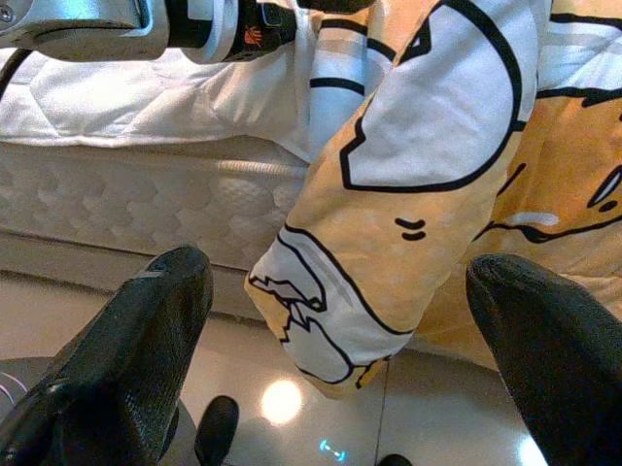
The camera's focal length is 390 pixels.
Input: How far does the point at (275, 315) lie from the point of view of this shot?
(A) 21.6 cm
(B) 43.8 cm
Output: (B)
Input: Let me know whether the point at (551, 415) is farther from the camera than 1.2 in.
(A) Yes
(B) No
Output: (A)
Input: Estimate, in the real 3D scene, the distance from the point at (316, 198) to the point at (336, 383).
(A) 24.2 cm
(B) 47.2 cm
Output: (A)
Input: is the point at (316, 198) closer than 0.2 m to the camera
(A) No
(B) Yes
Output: (A)
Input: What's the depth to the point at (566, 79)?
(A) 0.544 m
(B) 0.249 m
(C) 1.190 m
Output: (B)
